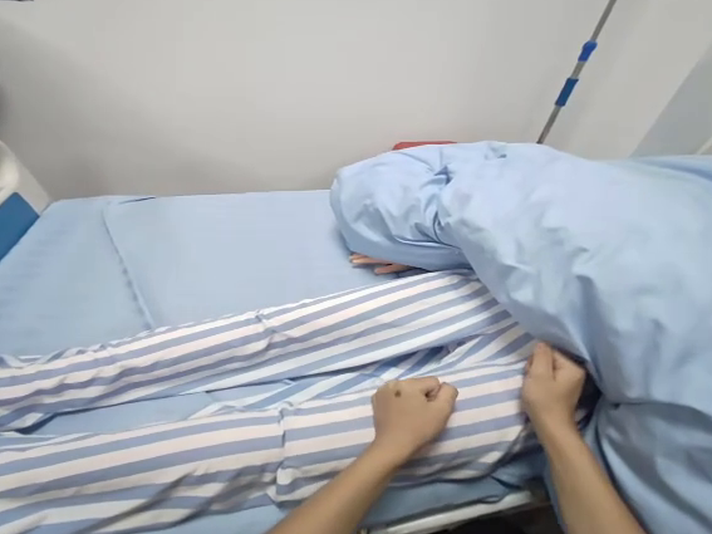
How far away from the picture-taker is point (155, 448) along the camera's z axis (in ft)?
1.407

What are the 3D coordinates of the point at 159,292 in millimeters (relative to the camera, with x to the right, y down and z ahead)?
(-351, 58, 715)

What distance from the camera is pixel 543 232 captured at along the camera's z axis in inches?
17.06

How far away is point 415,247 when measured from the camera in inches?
26.03

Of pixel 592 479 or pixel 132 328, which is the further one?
pixel 132 328

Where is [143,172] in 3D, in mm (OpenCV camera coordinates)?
(-738, -438, 1369)

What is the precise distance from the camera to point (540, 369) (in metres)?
0.421

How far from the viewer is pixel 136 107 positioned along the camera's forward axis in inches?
47.26

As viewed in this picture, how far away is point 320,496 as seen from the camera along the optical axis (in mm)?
330

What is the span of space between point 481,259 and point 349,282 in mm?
328

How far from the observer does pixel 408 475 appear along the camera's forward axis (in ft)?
1.480

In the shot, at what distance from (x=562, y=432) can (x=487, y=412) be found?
80mm

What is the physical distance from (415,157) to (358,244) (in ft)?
0.800

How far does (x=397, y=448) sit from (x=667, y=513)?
227mm

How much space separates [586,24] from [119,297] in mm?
1537

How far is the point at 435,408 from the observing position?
39.4 centimetres

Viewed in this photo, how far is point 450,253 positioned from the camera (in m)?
0.648

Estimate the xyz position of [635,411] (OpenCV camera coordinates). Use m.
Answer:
(0.254, 0.171, 0.355)

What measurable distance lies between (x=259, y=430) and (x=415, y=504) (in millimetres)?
223

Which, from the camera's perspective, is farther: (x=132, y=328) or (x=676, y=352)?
(x=132, y=328)
